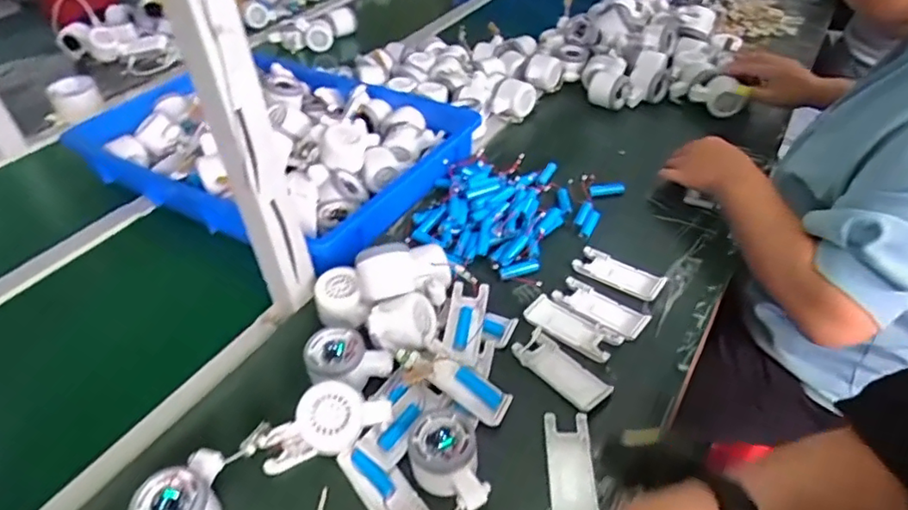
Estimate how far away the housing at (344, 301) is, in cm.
62.2
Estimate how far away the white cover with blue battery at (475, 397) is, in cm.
54.5
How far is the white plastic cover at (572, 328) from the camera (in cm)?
61.6
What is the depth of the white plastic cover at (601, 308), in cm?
63.6
